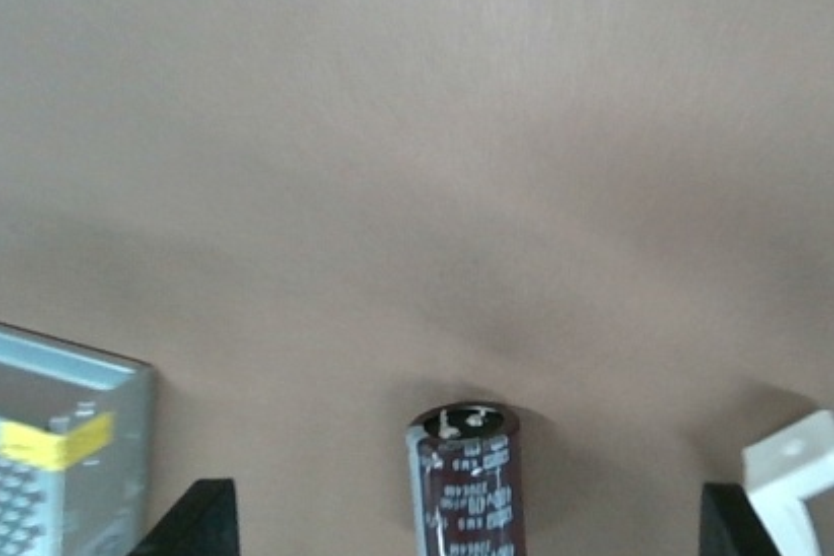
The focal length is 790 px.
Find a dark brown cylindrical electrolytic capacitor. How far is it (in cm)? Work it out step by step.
Pixel: (467, 508)
Edges: (414, 509), (522, 502)
Size in pixels = √((522 − 414)² + (509 − 502)²) = 108 px
Actual size ≈ 2.8 cm
Distance = focal length × actual size ÷ size in pixels = 790 × 2.8 ÷ 108 = 20.5 cm
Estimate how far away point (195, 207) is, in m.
0.228
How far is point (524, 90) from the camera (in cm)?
20.2
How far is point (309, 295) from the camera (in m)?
0.226
